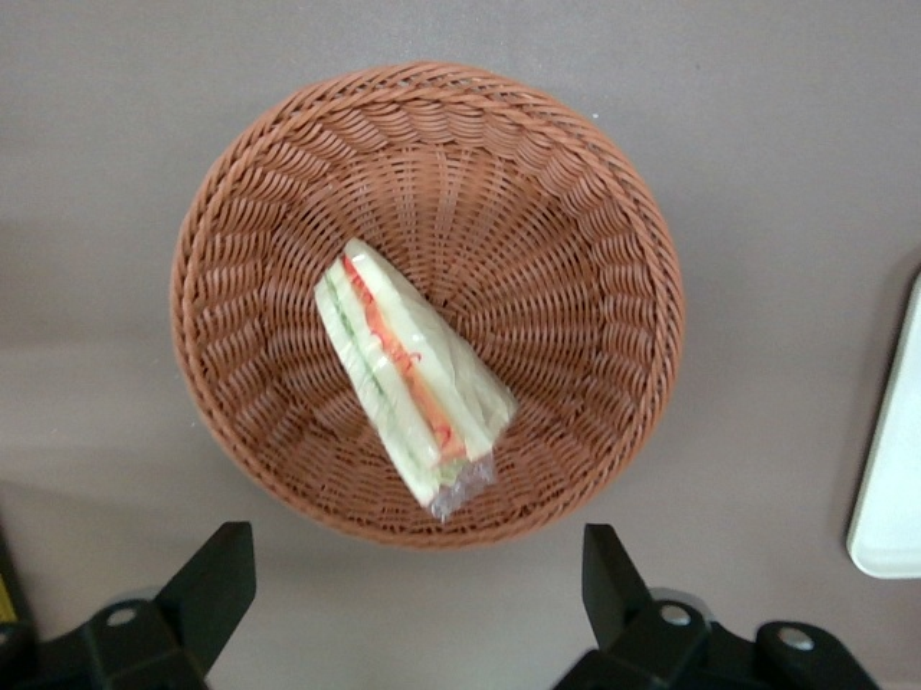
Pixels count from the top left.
The basket seen at (x=259, y=187) measures 11.2 in across.
